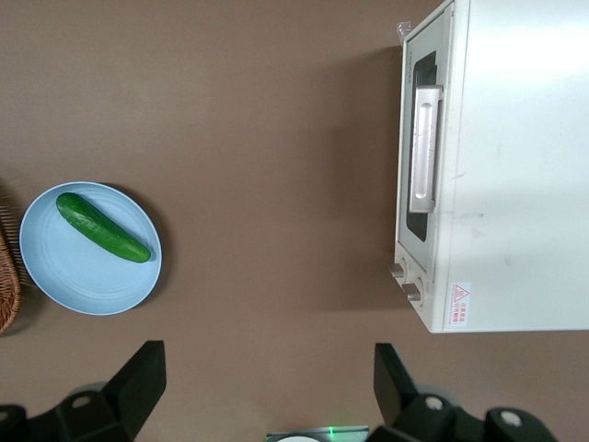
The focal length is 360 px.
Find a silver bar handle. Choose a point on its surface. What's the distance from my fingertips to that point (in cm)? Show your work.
Where the fingertips would meet: pixel (276, 343), depth: about 15.5 cm
Silver bar handle: pixel (428, 96), depth: about 36.2 cm
Ahead = object depth - fingertip depth = 36.2 - 15.5 = 20.7 cm
Right of the fingertips: about 14.3 cm
Down from the fingertips: about -18.2 cm
Distance = sqrt(ahead^2 + right^2 + down^2) = sqrt(20.7^2 + 14.3^2 + (-18.2)^2) = 31.1 cm
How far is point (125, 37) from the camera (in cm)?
51.5
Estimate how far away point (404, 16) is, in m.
0.516
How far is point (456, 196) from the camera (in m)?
0.370
